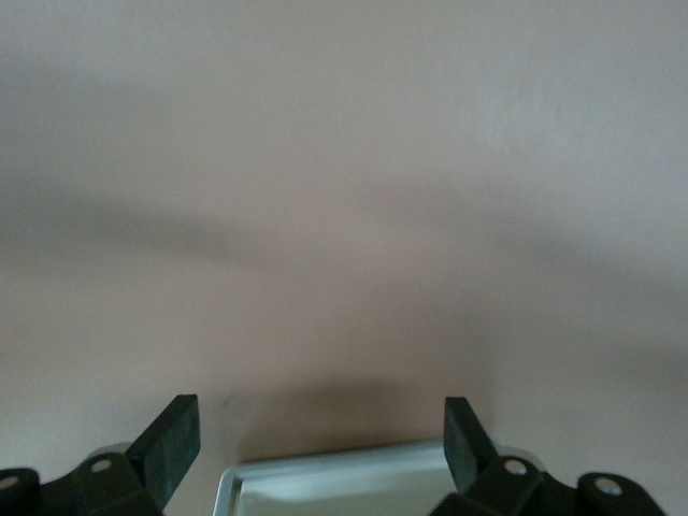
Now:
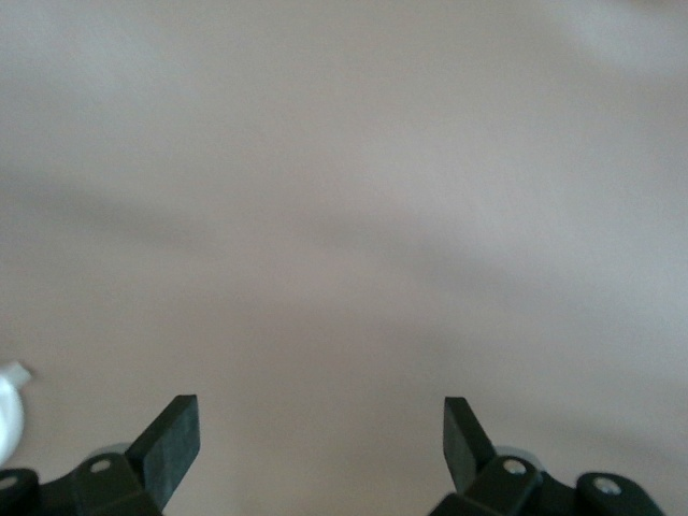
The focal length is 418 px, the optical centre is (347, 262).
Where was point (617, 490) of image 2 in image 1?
on the gripper
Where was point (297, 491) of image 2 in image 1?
[274, 375]
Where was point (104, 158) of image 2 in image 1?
out of view
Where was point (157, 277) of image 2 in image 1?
[48, 94]
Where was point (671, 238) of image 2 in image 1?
out of view
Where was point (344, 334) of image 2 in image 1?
[307, 168]
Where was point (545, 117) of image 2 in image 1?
out of view
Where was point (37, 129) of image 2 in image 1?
out of view
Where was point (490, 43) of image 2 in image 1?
out of view
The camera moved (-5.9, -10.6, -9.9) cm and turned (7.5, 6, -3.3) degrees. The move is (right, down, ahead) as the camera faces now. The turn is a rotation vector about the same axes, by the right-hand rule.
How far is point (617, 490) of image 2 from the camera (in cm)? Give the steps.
Same point in image 1: it moves with the camera, so can't triangulate
Estimated depth ≈ 9.2 cm
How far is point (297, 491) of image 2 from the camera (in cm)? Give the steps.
Same point in image 1: (274, 375)
Lens distortion: small
With the camera's turn undone = (274, 375) rotated by (-7.5, -6, 3.3) degrees = (215, 434)
Disparity in x = 215 - 297 = -82 px
Pixels from centre = 215 - 347 = -132 px
Depth = (focal length * move right - pixels from centre * move ahead) / disparity = (418 * (-5.9) - (-132) * (-9.9)) / (-82) = (-2466.2 - 1306.8) / (-82) = -3773 / (-82) = 46.0 cm
